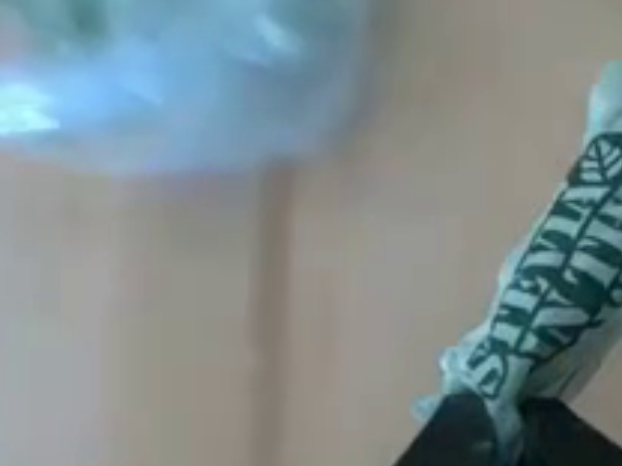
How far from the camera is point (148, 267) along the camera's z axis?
15.9cm

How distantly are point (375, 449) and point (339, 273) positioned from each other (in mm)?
27

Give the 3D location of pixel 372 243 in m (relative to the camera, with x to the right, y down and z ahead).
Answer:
(0.009, 0.002, 0.145)

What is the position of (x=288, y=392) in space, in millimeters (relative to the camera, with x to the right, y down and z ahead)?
(-3, 24, 145)

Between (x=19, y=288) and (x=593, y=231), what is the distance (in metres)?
0.104

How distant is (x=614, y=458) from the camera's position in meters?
0.086

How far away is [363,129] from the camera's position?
149 millimetres

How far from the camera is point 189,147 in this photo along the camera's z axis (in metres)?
0.160

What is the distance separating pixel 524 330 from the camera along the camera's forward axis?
0.337ft

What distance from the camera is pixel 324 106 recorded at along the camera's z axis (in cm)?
15.2

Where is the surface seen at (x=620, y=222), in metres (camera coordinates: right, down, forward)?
(0.033, -0.001, 0.101)

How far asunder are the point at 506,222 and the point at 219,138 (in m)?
0.049

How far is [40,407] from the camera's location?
16.2cm

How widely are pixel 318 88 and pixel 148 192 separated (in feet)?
0.109

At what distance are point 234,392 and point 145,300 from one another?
0.022 meters

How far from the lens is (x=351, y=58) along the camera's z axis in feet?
0.498

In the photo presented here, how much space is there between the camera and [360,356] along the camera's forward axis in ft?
0.465
